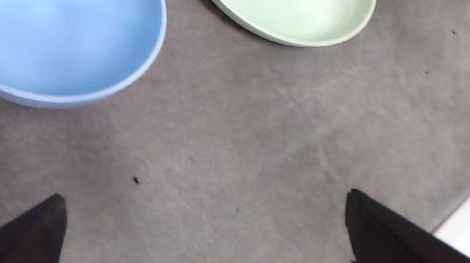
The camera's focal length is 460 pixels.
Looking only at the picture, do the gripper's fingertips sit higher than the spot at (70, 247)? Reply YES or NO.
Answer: YES
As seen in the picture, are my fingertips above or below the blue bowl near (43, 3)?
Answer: below
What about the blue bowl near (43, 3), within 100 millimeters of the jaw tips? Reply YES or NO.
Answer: NO
